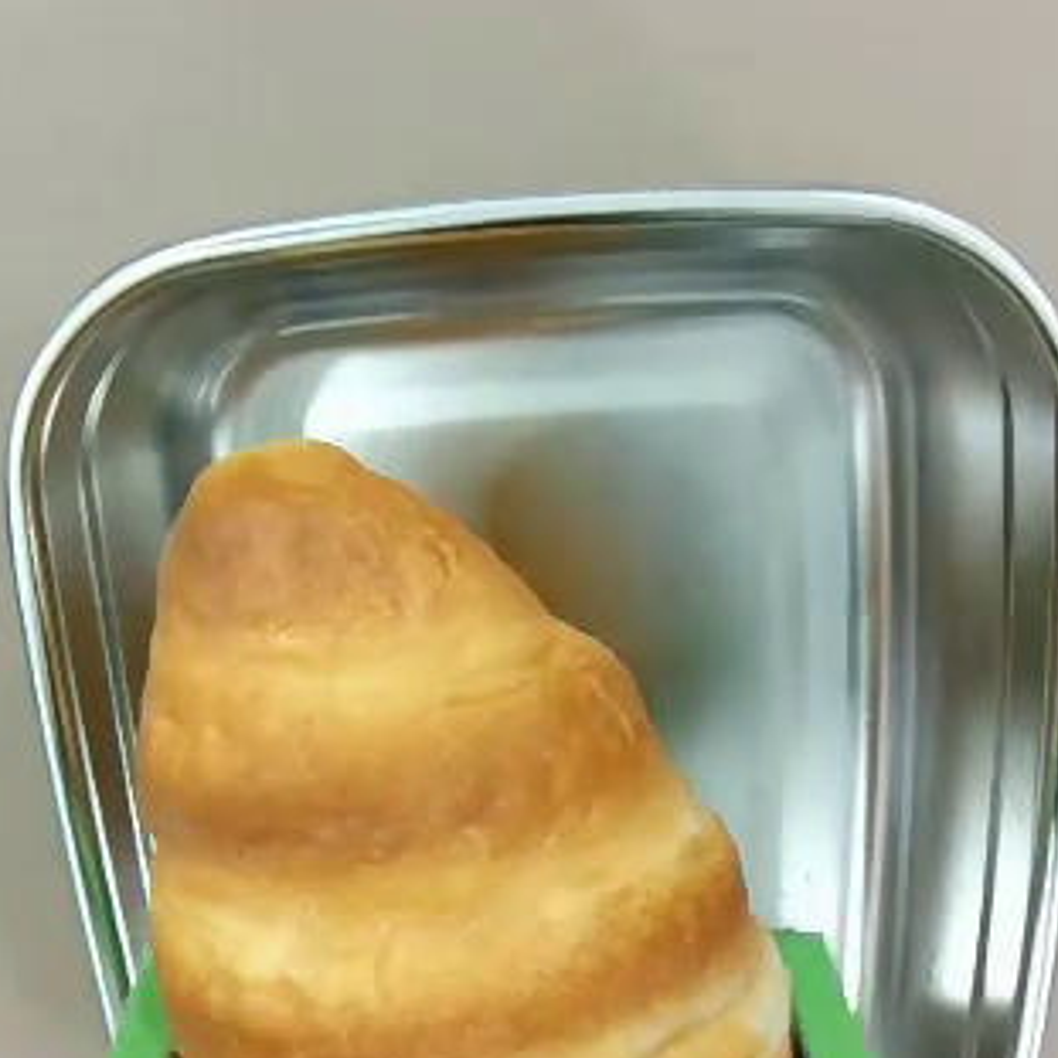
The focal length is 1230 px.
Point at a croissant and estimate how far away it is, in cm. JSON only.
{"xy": [454, 927], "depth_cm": 9.4}
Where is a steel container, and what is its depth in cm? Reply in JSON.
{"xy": [1029, 481], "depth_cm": 14.3}
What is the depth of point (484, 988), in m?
0.094
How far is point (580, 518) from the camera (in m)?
0.191
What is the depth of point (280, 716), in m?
0.095
